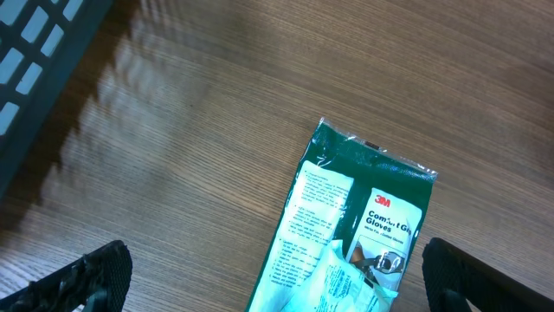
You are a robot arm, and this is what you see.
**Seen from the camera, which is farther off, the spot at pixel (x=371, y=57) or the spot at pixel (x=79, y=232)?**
The spot at pixel (x=371, y=57).

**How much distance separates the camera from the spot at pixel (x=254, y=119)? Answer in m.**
0.288 metres.

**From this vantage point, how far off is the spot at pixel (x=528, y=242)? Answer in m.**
0.292 metres.

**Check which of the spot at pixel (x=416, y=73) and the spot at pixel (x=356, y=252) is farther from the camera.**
The spot at pixel (x=416, y=73).

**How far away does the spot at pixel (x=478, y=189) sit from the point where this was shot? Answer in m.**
0.297 metres.

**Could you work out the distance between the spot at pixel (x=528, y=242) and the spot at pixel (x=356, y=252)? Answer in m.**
0.192 metres.

